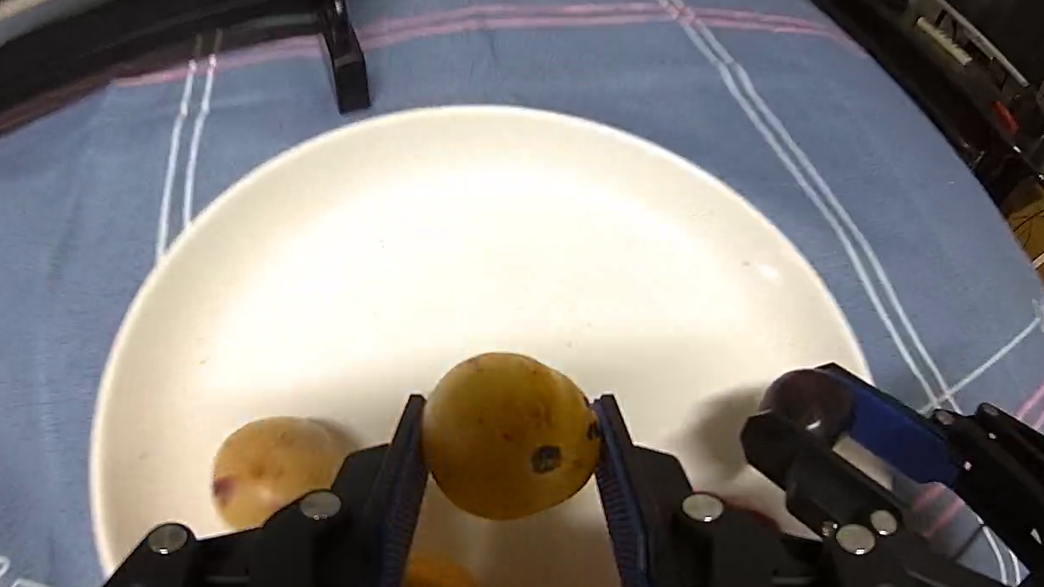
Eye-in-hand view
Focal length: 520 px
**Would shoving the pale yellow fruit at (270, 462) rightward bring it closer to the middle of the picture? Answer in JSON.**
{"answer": "yes"}

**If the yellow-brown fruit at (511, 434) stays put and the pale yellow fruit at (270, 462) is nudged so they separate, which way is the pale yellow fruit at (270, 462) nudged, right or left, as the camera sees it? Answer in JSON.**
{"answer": "left"}

